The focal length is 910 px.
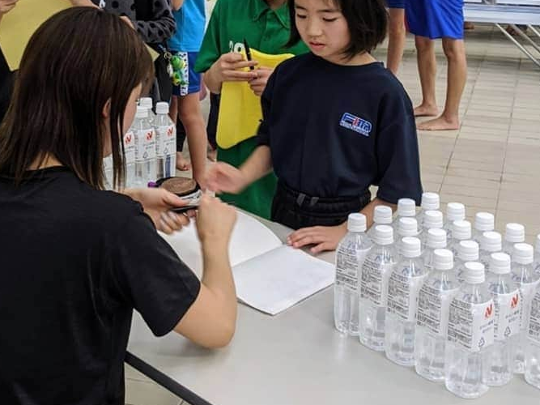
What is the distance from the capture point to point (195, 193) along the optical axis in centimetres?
230

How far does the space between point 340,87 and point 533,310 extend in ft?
2.85

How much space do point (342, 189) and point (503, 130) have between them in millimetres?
3903

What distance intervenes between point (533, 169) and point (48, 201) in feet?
13.7

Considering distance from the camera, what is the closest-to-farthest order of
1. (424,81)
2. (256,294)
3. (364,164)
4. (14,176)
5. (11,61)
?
(14,176) < (256,294) < (364,164) < (11,61) < (424,81)

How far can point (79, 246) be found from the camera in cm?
145

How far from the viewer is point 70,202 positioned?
1.46m

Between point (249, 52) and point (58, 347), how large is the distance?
52.5 inches

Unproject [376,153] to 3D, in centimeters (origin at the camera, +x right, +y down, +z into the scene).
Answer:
(27, -12, 227)

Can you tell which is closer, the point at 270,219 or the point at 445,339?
the point at 445,339

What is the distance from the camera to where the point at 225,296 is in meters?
1.65

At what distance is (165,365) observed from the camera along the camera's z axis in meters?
1.67

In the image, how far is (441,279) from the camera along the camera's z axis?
160 centimetres

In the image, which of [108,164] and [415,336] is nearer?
[415,336]

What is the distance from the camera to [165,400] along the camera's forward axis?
2.95 meters

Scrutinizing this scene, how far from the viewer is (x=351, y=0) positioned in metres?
2.12

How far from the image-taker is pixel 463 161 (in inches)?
209

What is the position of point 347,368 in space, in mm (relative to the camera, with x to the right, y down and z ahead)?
(142, 305, 1675)

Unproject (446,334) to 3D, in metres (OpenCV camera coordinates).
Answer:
(0.30, 0.23, 1.57)

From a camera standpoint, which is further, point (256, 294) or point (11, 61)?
point (11, 61)

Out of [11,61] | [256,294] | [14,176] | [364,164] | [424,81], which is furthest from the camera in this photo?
[424,81]

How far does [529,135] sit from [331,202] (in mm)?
3856

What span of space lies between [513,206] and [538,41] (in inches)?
188
